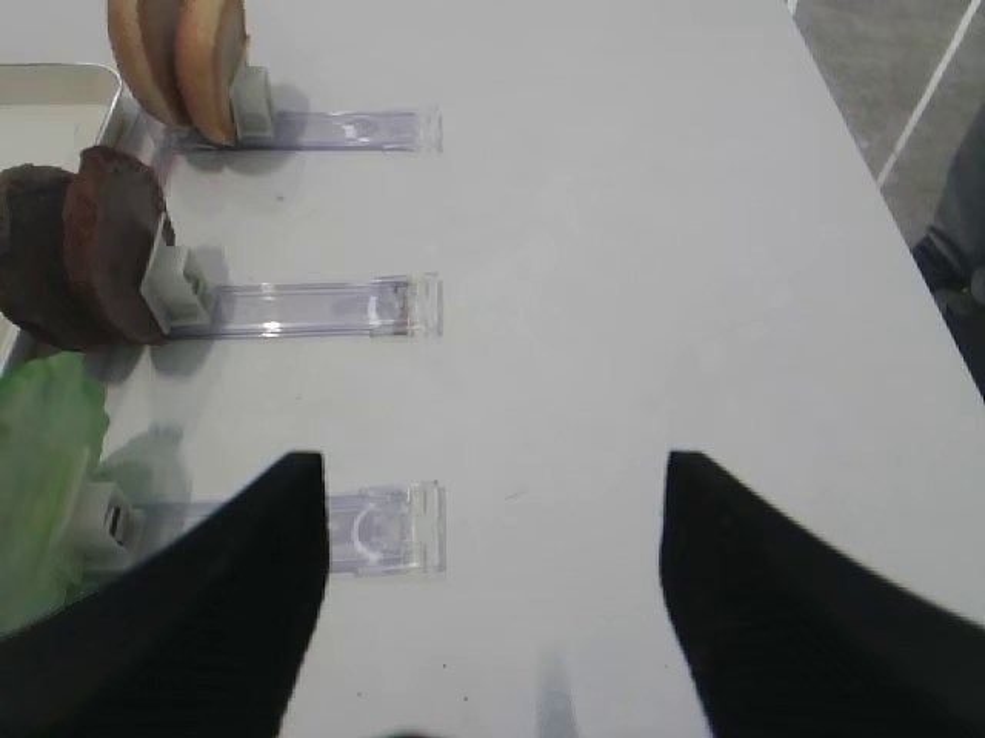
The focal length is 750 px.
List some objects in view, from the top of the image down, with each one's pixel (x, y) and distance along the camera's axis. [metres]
- bread bun slice: [142, 33]; 0.402 m
- bread bun slice: [211, 45]; 0.404 m
- white tray: [50, 114]; 0.489 m
- clear plastic rail: [399, 131]; 0.493 m
- bread bun slice: [114, 205]; 0.333 m
- clear plastic rail: [383, 306]; 0.406 m
- green lettuce leaf: [54, 422]; 0.281 m
- clear plastic rail: [380, 529]; 0.331 m

